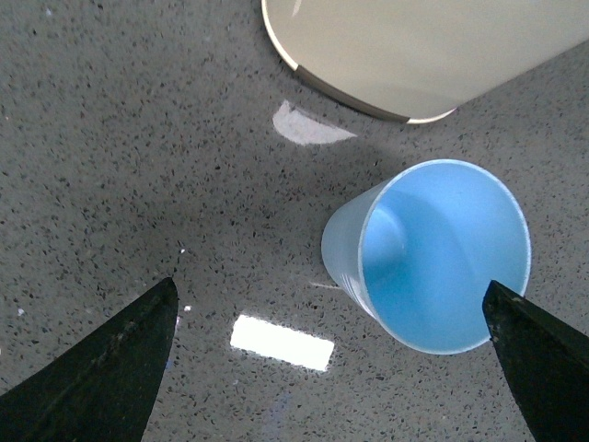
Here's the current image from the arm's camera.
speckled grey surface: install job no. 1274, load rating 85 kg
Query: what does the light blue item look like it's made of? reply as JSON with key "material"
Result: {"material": "plastic"}
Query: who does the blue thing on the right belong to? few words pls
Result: Can't tell from a photo.
Query: Measure the straight-line distance from pixel x=330, y=270 to the worktop near x=110, y=110. (in centimetres)
Result: Around 14.6 cm
Query: Distance of pixel x=294, y=163 relative to pixel x=550, y=244 in centimetres?
Result: Around 19.6 cm
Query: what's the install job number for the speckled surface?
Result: The install job number is 1274.
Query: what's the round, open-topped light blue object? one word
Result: Cup
